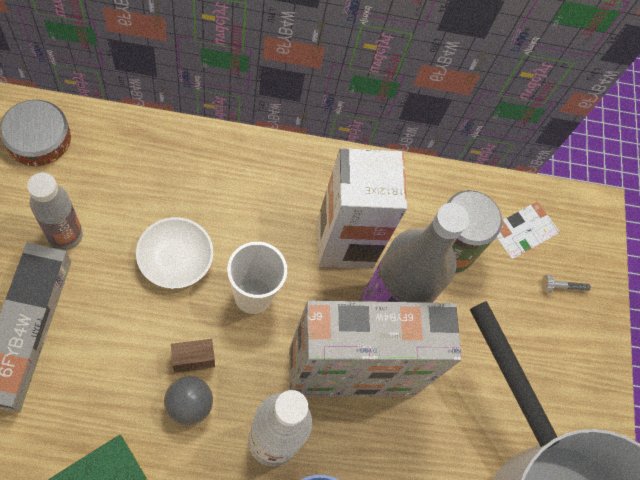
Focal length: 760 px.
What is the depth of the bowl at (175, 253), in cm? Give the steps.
Real span ≈ 9.4 cm
Opposite edges: (136, 253), (212, 253)
Apparent span = 212 - 136 = 76 px
Depth = focal length * real span / apparent span = 760 * 9.4 / 76 = 94.0 cm
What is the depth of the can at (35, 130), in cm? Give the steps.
Real span ≈ 8.7 cm
Opposite edges: (35, 100), (35, 165)
Apparent span = 165 - 100 = 65 px
Depth = focal length * real span / apparent span = 760 * 8.7 / 65 = 101.7 cm
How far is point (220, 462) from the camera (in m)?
0.884
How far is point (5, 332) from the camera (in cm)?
86.8
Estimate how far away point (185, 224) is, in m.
0.971
